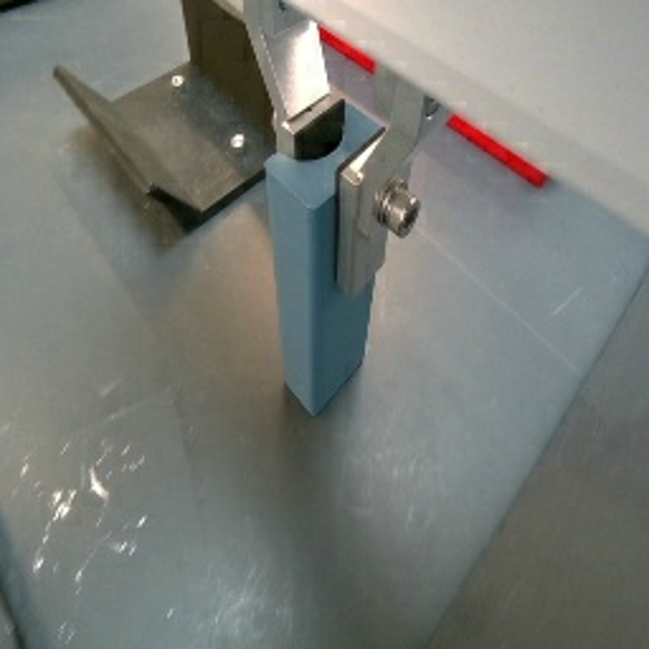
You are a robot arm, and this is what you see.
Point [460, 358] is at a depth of 21.4cm.
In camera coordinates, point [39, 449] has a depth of 18.2cm.
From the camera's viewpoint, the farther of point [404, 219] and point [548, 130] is point [404, 219].
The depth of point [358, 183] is 12.3cm.
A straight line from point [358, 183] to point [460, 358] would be 12.1cm long.
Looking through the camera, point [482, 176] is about 28.3cm away.
